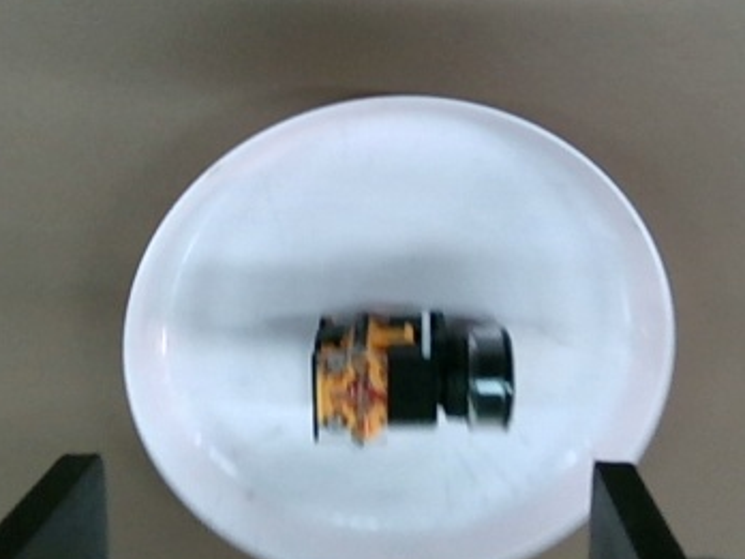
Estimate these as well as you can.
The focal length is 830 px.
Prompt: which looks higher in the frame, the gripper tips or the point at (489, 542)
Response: the gripper tips

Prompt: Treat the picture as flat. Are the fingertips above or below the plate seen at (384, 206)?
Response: below

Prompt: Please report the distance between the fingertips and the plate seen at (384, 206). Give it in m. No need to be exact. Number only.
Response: 0.13

